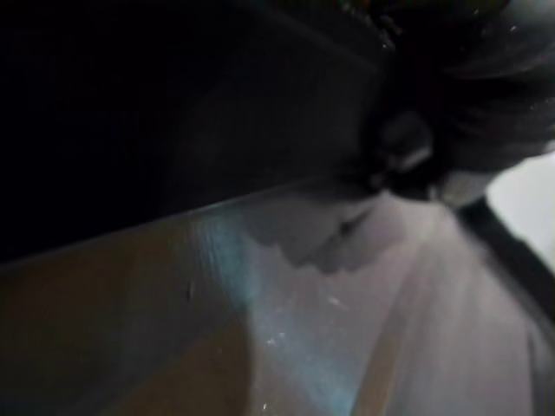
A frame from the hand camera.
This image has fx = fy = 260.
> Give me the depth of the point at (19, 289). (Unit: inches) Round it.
Around 3 in
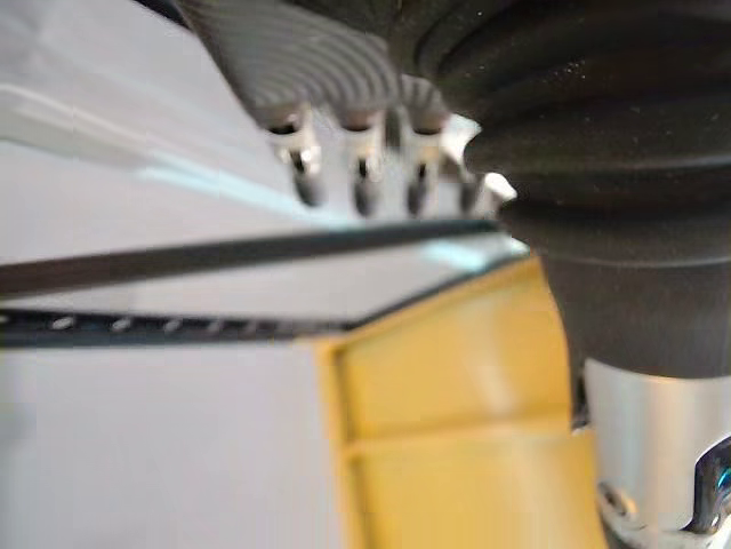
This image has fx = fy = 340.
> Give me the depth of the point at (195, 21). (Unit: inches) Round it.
Around 3 in
